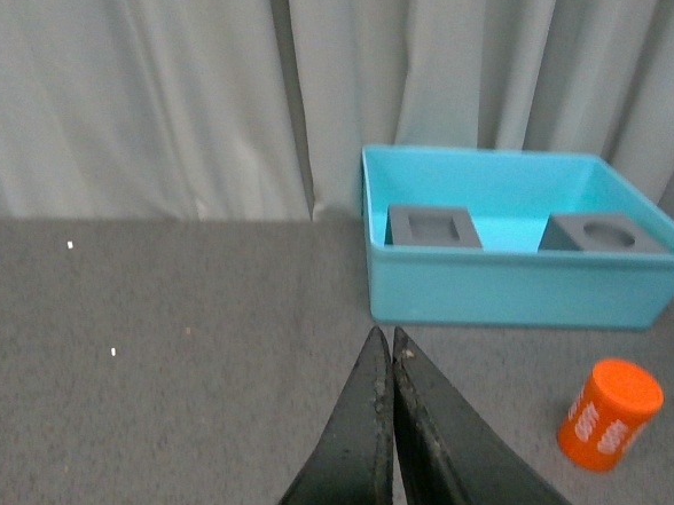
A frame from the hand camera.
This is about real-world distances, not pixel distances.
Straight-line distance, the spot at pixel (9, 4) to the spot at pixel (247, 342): 445 mm.
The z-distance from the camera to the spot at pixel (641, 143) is 617 mm.
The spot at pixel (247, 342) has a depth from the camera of 449 mm.
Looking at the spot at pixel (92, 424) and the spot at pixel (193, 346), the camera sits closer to the spot at pixel (92, 424).
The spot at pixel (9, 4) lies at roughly 491 mm from the camera.
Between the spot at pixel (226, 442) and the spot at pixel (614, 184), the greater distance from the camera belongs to the spot at pixel (614, 184).
